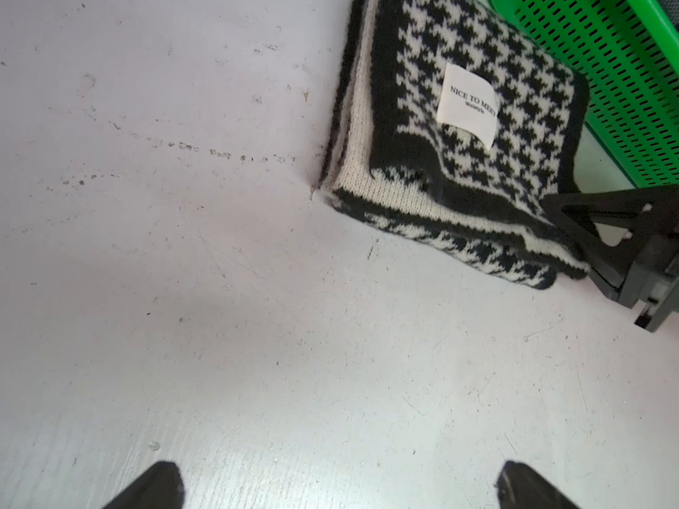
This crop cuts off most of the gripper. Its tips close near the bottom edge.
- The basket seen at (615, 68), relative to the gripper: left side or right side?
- From what I can see, right.
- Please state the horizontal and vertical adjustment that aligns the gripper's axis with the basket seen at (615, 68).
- Shift 0.246m to the right and 0.116m up.
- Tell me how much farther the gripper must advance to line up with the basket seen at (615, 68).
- Roughly 0.290m ahead of the tips.
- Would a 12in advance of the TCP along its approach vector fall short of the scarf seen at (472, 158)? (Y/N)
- N
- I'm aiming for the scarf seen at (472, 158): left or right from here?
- The answer is right.
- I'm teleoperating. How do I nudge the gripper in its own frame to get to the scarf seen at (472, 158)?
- Move the gripper 0.093m to the right, 0.057m up and 0.185m forward.
